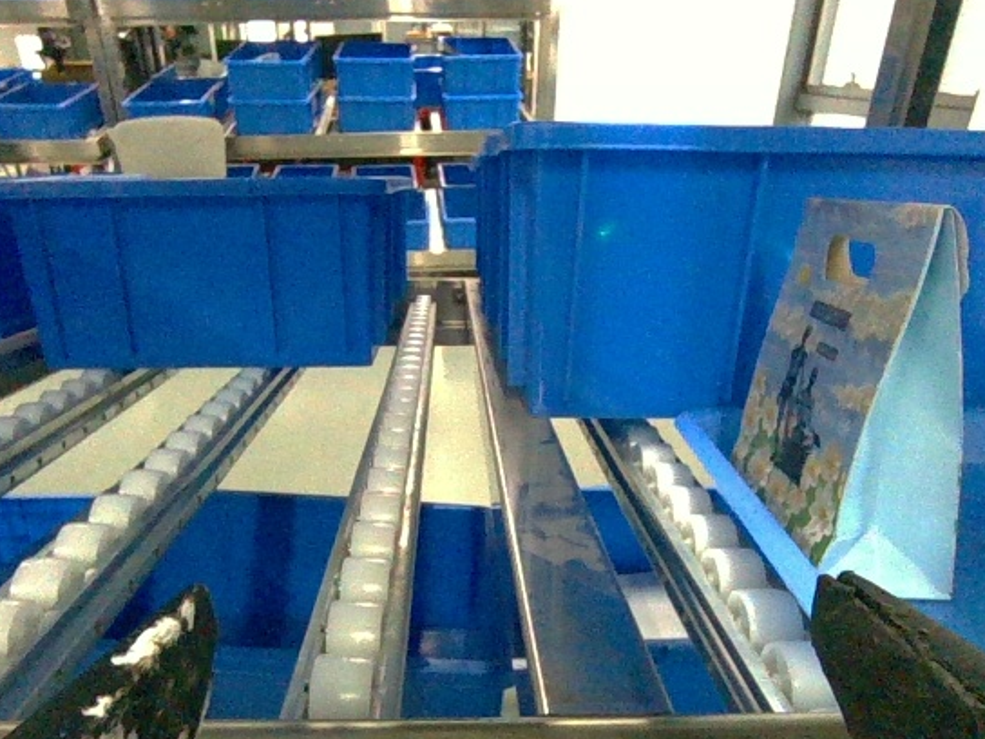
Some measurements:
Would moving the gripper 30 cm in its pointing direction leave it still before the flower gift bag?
no
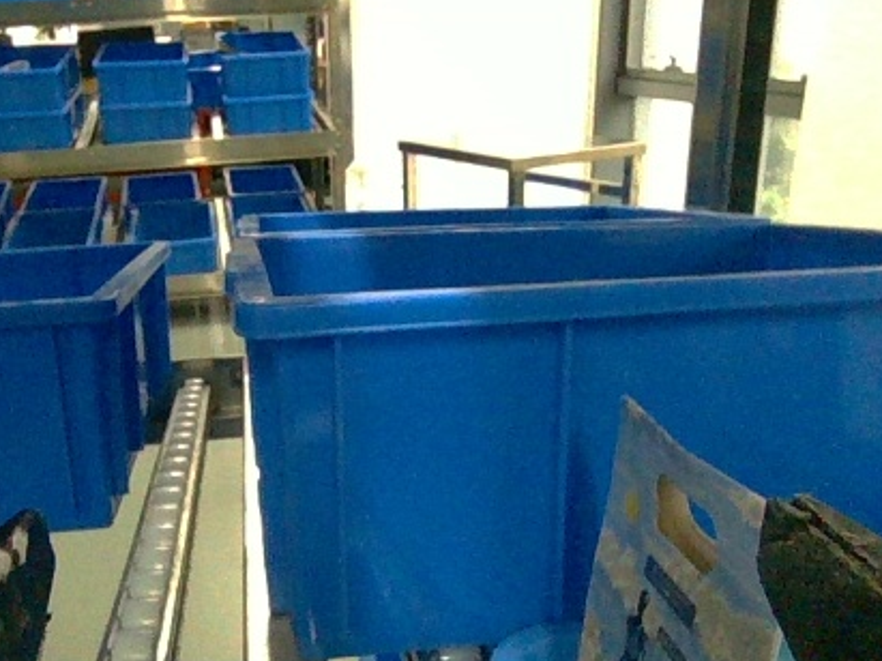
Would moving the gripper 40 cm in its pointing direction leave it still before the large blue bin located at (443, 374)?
no
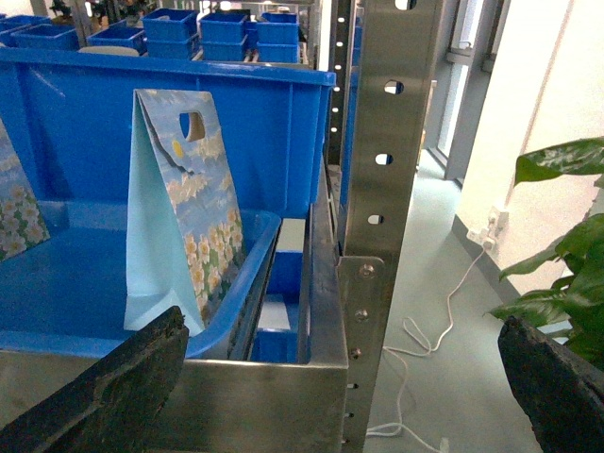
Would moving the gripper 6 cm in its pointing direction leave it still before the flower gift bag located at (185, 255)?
yes
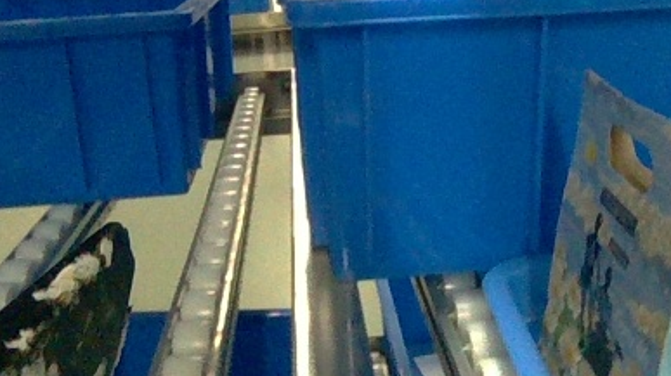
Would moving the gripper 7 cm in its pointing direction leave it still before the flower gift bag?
yes
